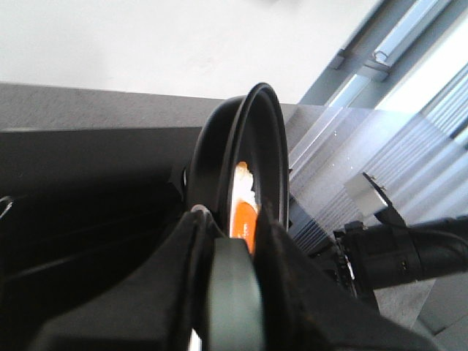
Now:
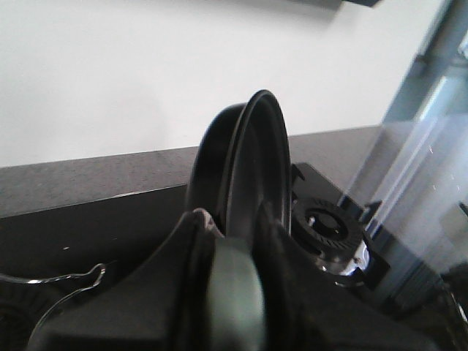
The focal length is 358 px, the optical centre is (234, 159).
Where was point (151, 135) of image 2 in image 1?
[71, 70]
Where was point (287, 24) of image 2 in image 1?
out of view
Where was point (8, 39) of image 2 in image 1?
out of view
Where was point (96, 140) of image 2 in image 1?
[8, 64]
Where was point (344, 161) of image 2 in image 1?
hidden
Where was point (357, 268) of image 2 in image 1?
hidden
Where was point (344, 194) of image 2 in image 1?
hidden
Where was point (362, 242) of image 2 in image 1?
hidden
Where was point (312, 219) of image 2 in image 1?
hidden
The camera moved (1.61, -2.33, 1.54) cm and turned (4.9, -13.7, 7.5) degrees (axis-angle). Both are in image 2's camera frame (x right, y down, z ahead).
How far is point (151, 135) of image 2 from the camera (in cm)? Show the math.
In image 1: (71, 70)
Lens distortion: small
With the camera's turn undone = (71, 70) rotated by (-4.9, 13.7, -7.5) degrees = (160, 122)
Disparity in y = 122 - 135 = -13 px
Pixels from centre = 122 - 159 = -37 px
Depth = (focal length * move down - pixels from centre * move ahead) / disparity = (358 * (-2.33) - (-37) * 1.54) / (-13) = (-834.14 - (-56.98)) / (-13) = -777.16 / (-13) = 59.8 cm
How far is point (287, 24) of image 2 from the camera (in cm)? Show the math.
In image 1: out of view, so can't triangulate
Estimated depth ~ 64.4 cm
